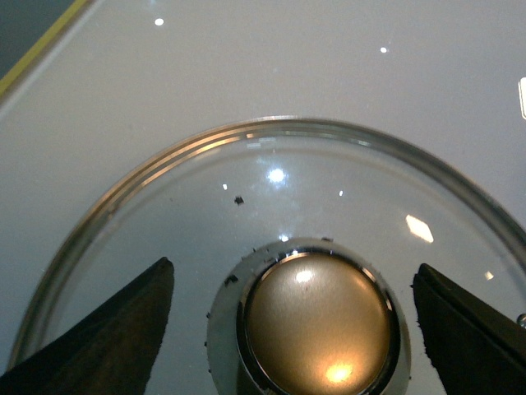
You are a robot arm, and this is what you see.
<question>Nearer to the end effector: the knob near (320, 325) or the lid near (165, 214)?</question>
<answer>Nearer: the knob</answer>
